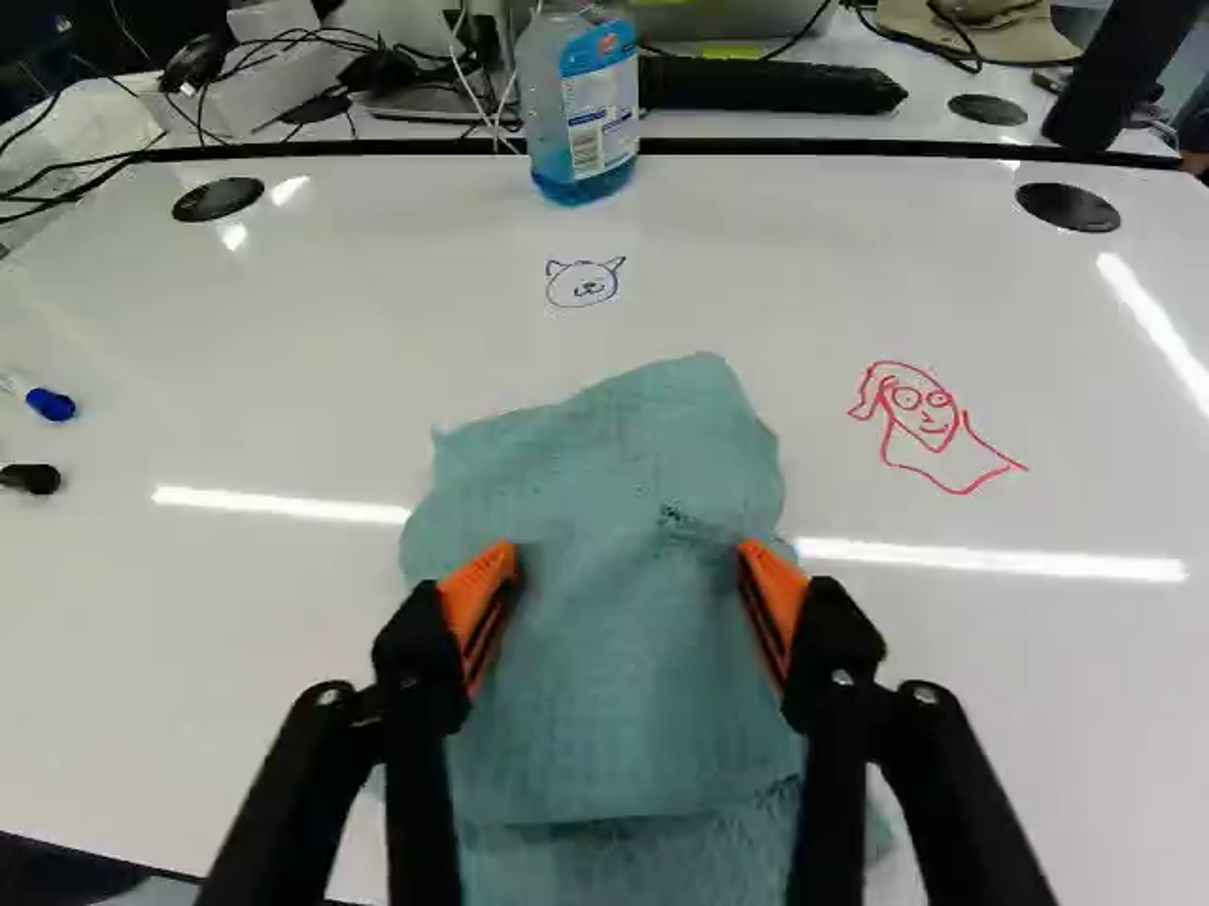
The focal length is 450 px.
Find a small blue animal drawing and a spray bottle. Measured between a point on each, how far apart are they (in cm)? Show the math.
Small blue animal drawing: pixel (580, 282), depth ≈ 35.5 cm
Spray bottle: pixel (580, 104), depth ≈ 36.3 cm
Gap in the image plane ≈ 14.9 cm
Depth gap = 36.3 − 35.5 = 0.8 cm
Distance = √(gap in the image plane² + depth gap²) = √(14.9² + 0.8²) = 14.9 cm
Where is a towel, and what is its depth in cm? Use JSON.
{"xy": [624, 699], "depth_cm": 15.2}
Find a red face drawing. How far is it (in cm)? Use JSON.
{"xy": [919, 410], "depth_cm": 27.3}
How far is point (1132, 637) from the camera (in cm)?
19.6
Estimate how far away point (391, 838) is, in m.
0.085
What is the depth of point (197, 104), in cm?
49.3
